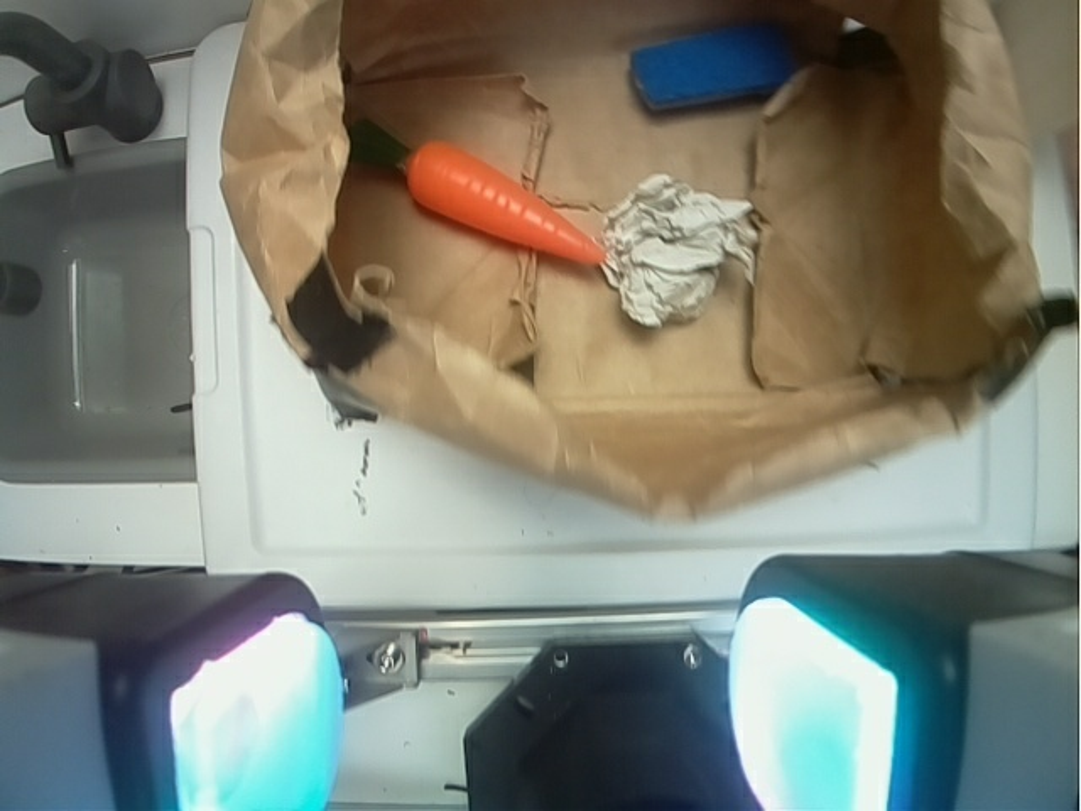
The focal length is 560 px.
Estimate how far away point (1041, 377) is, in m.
0.253
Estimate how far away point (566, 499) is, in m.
0.266
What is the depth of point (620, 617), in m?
0.265
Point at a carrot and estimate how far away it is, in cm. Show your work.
Position in the image: (451, 181)
Edge pixels: (408, 161), (604, 259)
Size in pixels = √((604 - 408)² + (259 - 161)²) = 219 px
Physical size ≈ 9.8 cm
Depth = focal length · physical size / size in pixels = 560 · 9.8 / 219 = 25.1 cm
